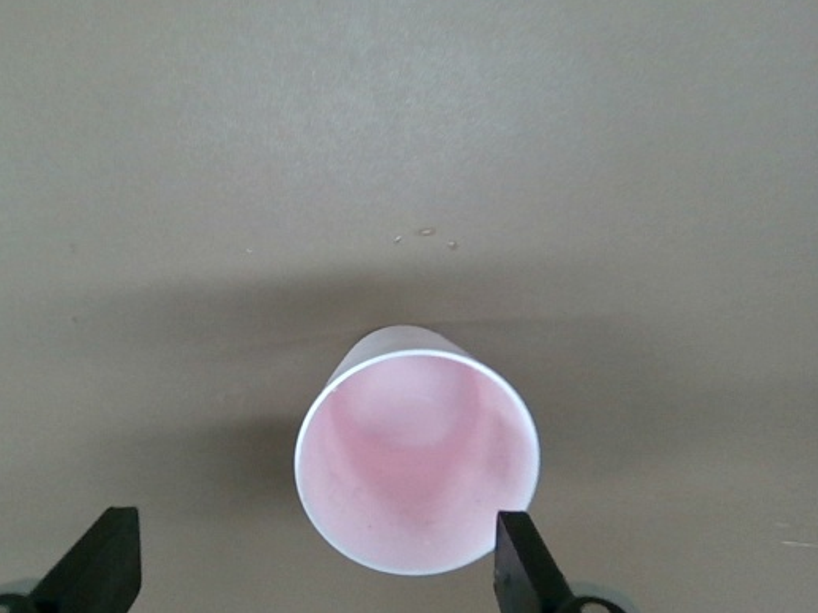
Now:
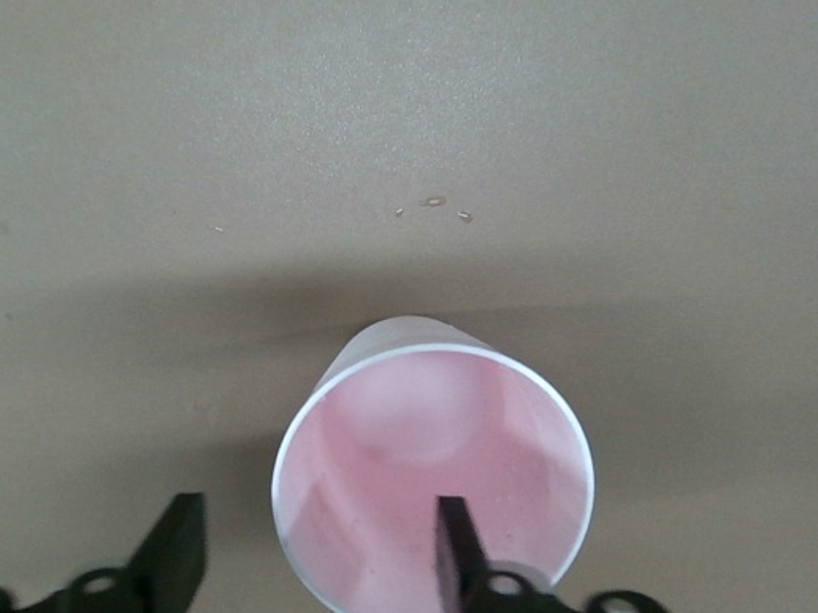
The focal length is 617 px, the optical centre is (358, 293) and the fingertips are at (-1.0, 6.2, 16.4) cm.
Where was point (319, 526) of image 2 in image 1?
[330, 492]
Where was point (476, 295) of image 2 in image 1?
[462, 308]
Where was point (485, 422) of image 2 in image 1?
[465, 415]
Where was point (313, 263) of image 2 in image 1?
[324, 280]
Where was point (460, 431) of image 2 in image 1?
[444, 421]
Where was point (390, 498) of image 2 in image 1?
[386, 471]
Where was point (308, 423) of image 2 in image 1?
[320, 412]
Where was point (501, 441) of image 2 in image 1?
[476, 431]
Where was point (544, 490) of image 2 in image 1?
[505, 468]
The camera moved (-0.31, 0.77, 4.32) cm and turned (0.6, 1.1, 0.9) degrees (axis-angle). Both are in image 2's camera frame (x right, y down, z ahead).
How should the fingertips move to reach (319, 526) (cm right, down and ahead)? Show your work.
In image 1: (330, 492)
Lens distortion: small
With the camera's turn undone = (330, 492) rotated by (-0.6, -1.1, -0.9) degrees = (321, 500)
Shift in y = 500 - 526 = -26 px
Pixels from centre = 500 - 293 = 207 px
Depth = (focal length × move down - pixels from centre × move ahead) / shift = (617 × 0.77 - 207 × 4.32) / (-26) = (475.09 - 894.24) / (-26) = -419.15 / (-26) = 16.1 cm
Right of the camera = (x - centre x) × depth / focal length = (319 - 358) × 16.1 / 617 = -1.0 cm
Down from the camera = (y - centre y) × depth / focal length = (526 - 293) × 16.1 / 617 = 6.1 cm
Offset = (right, down, depth) - fingertips = (-1.0, 6.1, 16.1) - (-1.0, 6.2, 16.4) = (0.0, -0.1, -0.3) cm
Between the fingers? yes
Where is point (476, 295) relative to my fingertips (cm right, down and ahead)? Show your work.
In image 1: (462, 308)
Lens distortion: small
With the camera's turn undone = (462, 308) rotated by (-0.6, -1.1, -0.9) degrees = (450, 313)
Shift in x = 450 - 476 = -26 px
Pixels from centre = 450 - 358 = 92 px
Depth = (focal length × move right - pixels from centre × move ahead) / shift = (617 × (-0.31) - 92 × 4.32) / (-26) = (-191.27 - 397.44) / (-26) = -588.71 / (-26) = 22.6 cm
Right of the camera = (x - centre x) × depth / focal length = (476 - 358) × 22.6 / 617 = 4.3 cm
Down from the camera = (y - centre y) × depth / focal length = (295 - 293) × 22.6 / 617 = 0.1 cm
Offset = (right, down, depth) - fingertips = (4.3, 0.1, 22.6) - (-1.0, 6.2, 16.4) = (5.3, -6.1, 6.2) cm
Between the fingers? no
